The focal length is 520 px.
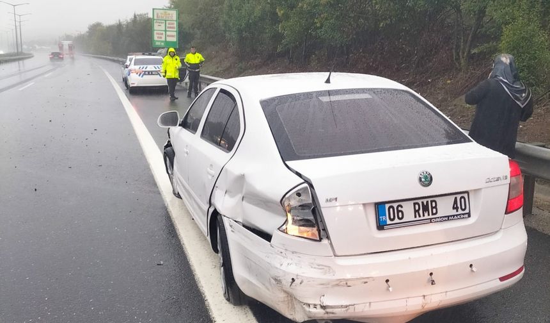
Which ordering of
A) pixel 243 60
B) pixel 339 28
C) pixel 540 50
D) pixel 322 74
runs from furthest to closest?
1. pixel 243 60
2. pixel 339 28
3. pixel 540 50
4. pixel 322 74

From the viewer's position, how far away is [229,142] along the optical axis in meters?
3.62

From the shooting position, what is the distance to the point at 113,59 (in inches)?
2672

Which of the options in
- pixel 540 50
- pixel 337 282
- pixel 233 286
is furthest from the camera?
pixel 540 50

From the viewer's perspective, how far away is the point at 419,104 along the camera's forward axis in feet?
12.2

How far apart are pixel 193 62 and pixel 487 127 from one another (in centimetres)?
1478

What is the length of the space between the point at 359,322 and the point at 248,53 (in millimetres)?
26782

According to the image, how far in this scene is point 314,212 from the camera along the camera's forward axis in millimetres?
2664

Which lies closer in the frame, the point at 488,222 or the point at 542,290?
the point at 488,222

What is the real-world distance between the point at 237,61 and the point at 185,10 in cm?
2369

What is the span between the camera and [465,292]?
2760 mm

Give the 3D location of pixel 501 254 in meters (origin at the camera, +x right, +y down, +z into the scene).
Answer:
(1.25, 0.51, 2.88)

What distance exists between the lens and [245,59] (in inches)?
1148

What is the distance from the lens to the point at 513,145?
5070mm

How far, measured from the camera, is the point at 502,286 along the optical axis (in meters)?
2.91

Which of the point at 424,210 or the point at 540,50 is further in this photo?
the point at 540,50

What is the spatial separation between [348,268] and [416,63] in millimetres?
12959

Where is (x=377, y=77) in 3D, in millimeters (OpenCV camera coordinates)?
(831, -680, 4242)

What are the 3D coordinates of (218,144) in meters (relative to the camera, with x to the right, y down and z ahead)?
(-0.42, -0.13, 3.84)

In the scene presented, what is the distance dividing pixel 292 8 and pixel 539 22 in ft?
40.6

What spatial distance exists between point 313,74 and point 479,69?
8.85 meters

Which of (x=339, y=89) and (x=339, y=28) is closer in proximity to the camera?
(x=339, y=89)

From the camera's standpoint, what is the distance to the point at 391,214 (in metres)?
2.72
